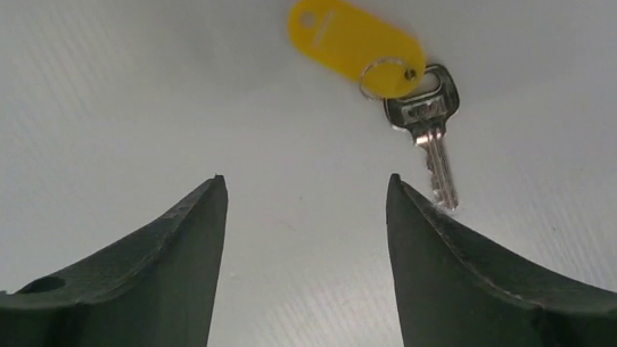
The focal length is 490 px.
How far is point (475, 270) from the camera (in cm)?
8.3
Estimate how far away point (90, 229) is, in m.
0.21
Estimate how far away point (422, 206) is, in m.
0.12
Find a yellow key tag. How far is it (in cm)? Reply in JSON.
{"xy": [340, 35], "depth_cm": 16.8}
